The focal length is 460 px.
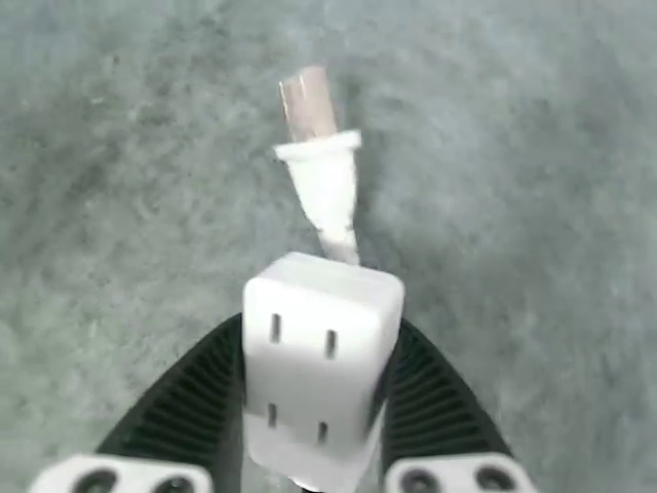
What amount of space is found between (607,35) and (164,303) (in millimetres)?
153

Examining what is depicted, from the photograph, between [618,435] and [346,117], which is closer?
[346,117]

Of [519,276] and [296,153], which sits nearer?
[296,153]

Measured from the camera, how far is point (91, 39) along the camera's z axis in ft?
0.412

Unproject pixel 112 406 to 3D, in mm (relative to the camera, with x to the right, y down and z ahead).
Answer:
(-62, 48, 138)

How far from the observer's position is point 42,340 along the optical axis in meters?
0.133

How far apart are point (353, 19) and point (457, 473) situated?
4.46 inches

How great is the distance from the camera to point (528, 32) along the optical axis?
0.446 feet

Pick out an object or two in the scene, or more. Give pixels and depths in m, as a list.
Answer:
- white outlet block (320,359): 0.100 m
- plug (320,171): 0.125 m

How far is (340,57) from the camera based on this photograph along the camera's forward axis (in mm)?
130

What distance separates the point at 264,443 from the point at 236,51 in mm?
102

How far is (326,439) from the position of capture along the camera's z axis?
0.106 meters

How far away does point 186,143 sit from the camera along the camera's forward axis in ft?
0.425

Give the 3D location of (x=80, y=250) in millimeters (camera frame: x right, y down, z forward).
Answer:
(-68, 2, 131)

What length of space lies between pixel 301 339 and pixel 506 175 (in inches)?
3.30

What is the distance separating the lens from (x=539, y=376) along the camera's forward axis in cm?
15.3

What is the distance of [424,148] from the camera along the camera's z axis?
5.40 inches
